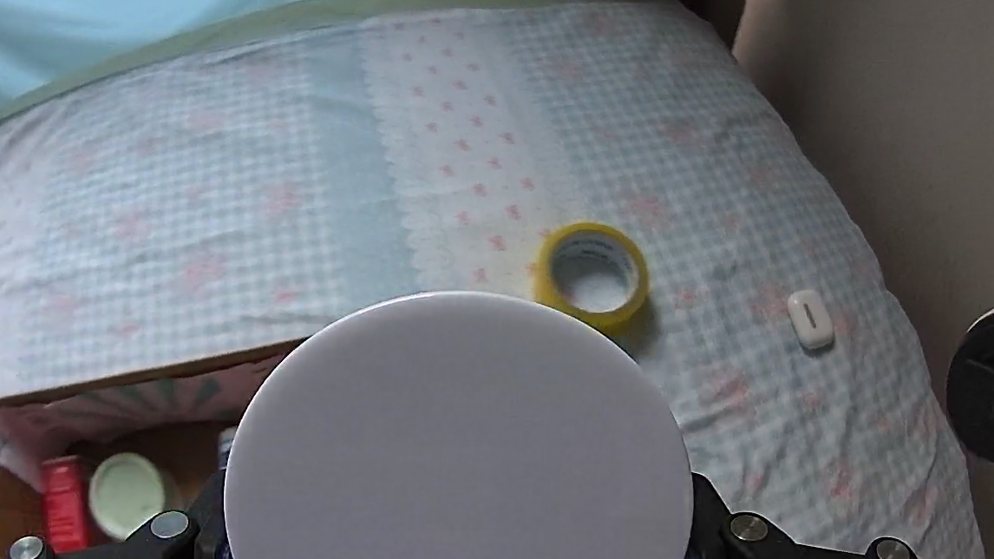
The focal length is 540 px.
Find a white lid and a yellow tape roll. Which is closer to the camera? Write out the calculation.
White lid: at (459, 487), depth ≈ 6.7 cm
Yellow tape roll: at (589, 244), depth ≈ 46.6 cm
Compare the depths: 6.7 < 46.6
Closer: white lid
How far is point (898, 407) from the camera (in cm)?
40.0
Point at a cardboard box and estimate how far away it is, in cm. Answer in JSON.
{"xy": [169, 417], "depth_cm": 37.3}
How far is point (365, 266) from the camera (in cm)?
46.8
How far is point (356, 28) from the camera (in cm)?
62.1
